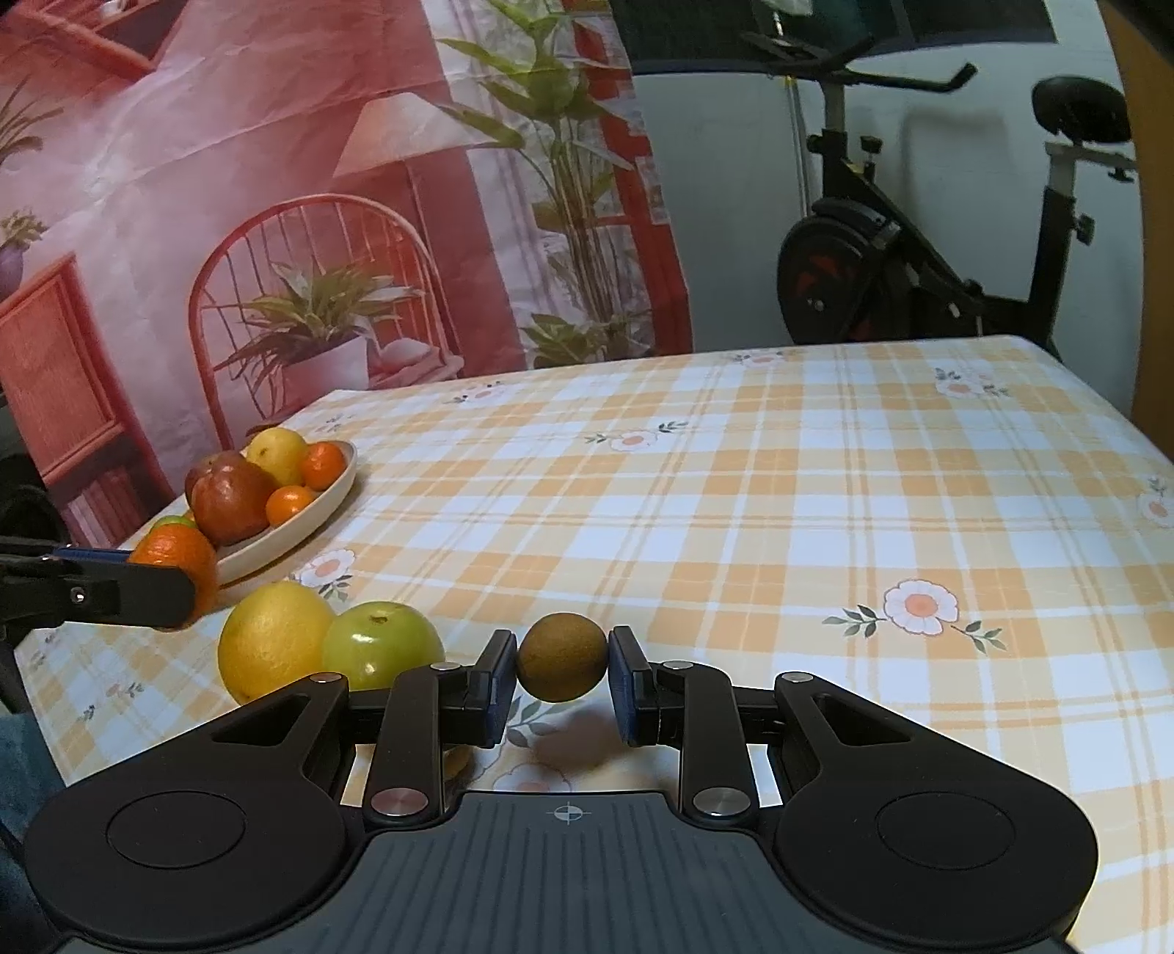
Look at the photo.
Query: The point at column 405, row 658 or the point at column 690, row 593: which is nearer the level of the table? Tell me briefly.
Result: It's the point at column 690, row 593.
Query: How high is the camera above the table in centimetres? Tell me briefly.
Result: It's 15.0 cm up.
